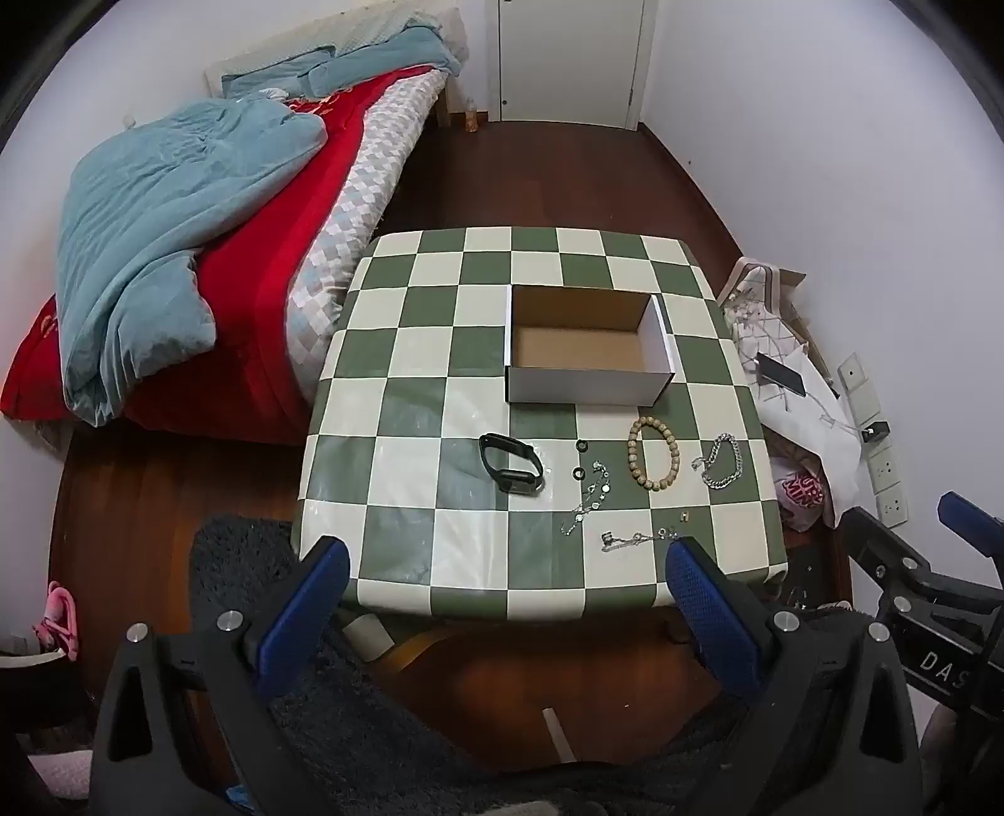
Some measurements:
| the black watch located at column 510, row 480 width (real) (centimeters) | 6 |
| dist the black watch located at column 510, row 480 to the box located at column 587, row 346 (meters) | 0.21 |
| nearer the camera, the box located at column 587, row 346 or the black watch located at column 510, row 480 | black watch |
